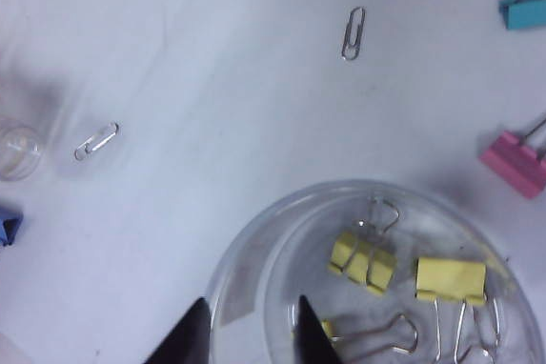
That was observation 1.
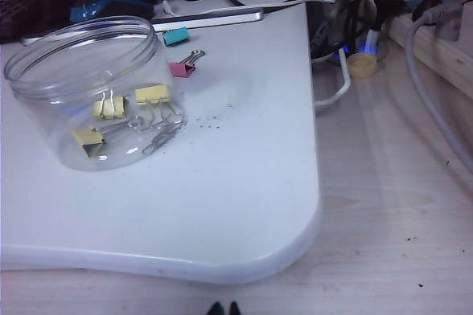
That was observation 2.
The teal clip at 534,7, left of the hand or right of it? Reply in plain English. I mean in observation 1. Confirmed: right.
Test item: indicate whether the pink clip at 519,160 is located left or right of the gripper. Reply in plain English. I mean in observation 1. Right, judging by the image.
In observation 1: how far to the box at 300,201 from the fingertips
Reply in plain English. Roughly 107 millimetres.
